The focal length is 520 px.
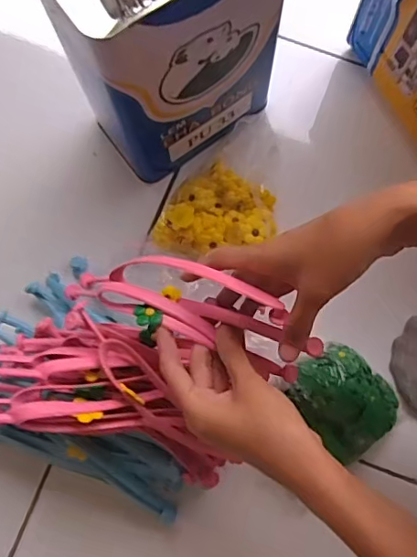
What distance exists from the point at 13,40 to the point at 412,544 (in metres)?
0.610

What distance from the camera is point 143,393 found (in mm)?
409

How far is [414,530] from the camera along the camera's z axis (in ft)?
0.978

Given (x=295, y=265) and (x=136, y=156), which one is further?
(x=136, y=156)

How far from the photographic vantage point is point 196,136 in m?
0.501

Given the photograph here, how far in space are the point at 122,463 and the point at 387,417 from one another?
0.237 meters

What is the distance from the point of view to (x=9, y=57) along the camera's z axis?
0.593 m

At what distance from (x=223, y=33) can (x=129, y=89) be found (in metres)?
0.082

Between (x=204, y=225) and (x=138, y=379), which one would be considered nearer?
(x=138, y=379)

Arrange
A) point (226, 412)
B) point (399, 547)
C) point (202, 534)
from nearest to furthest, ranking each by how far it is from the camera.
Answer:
point (399, 547)
point (226, 412)
point (202, 534)

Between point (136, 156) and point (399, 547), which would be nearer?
point (399, 547)

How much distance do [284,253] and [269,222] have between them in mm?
195

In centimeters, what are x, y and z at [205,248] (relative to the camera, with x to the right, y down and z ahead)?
(-0.2, -2.9, 48.8)

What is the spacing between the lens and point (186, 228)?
485 millimetres

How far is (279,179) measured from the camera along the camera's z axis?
542 millimetres

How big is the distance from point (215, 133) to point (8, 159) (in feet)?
0.802

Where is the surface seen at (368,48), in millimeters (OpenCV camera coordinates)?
(161, -232, 509)

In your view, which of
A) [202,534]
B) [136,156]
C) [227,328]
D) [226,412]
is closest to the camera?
[226,412]

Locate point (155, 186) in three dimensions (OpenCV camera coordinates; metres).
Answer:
(-0.054, -0.096, 0.535)

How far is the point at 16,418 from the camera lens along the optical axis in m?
0.359

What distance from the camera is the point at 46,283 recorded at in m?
0.505

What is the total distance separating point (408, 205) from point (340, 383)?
21.4cm

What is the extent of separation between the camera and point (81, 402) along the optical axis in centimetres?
38.2
